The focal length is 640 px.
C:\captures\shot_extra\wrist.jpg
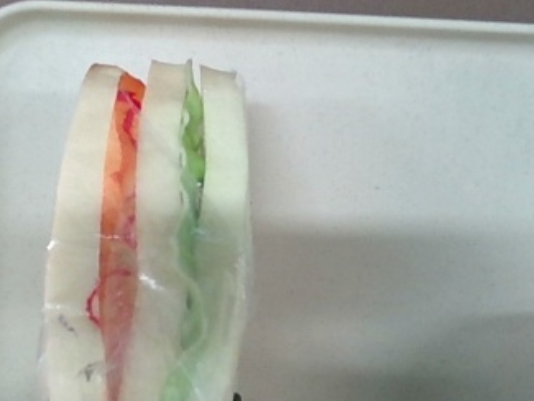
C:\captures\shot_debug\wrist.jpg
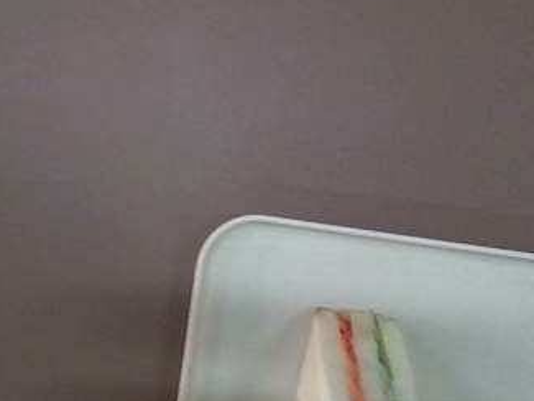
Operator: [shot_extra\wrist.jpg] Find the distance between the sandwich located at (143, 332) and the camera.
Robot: It's 14.0 cm away.
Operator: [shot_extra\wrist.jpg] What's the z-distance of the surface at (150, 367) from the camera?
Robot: It's 13.6 cm away.
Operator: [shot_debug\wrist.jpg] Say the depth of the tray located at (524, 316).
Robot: Roughly 37.6 cm from the viewpoint.
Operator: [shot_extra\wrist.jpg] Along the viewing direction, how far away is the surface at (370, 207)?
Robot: 24.0 cm from the camera.
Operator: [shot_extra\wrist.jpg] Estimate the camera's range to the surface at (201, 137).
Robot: Close to 18.0 cm.
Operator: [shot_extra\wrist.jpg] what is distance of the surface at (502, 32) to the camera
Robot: The camera is 23.0 cm from the surface at (502, 32).
